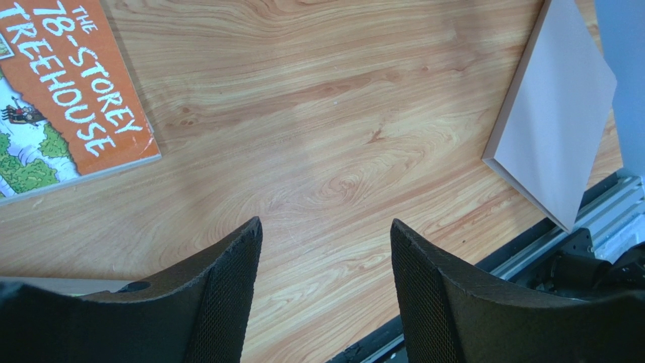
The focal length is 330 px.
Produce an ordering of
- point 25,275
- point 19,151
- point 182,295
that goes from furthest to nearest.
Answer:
1. point 25,275
2. point 19,151
3. point 182,295

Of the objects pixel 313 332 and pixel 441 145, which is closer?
pixel 313 332

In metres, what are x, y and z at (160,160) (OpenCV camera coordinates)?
(-0.139, -0.020, 0.273)

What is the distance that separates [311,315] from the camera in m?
0.332

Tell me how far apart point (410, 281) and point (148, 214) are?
0.775ft

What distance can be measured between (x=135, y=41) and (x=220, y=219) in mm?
163

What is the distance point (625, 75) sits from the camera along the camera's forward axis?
58.0cm

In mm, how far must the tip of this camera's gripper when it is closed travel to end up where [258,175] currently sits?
174

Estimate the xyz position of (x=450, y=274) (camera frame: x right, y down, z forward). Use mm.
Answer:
(32, 24, 86)

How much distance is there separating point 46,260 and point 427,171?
1.225 feet

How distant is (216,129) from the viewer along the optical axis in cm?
29.2

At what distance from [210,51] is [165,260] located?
18.6 centimetres

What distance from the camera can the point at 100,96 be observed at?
22.9 centimetres

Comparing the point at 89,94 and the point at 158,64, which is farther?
the point at 158,64

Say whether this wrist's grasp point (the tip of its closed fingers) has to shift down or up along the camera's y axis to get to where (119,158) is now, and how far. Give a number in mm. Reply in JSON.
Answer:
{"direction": "up", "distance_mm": 37}

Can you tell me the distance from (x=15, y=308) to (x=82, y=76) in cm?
25.0

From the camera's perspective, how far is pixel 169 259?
0.906 ft

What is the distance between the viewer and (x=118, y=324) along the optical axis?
0.048 metres

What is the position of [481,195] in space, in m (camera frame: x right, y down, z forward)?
(0.208, 0.015, 0.438)

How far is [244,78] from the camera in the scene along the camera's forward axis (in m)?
0.302

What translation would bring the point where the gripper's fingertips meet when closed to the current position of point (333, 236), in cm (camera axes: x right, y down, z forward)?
(0.8, 3.6, 19.4)

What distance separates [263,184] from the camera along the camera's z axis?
310 mm

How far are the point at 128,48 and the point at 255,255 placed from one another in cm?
22.9

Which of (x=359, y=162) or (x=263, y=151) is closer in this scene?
(x=263, y=151)

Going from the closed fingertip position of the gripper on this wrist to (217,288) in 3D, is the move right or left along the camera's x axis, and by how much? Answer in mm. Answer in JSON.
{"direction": "left", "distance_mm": 30}

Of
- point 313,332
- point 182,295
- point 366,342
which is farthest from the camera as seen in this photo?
point 366,342

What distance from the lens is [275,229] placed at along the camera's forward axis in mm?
316
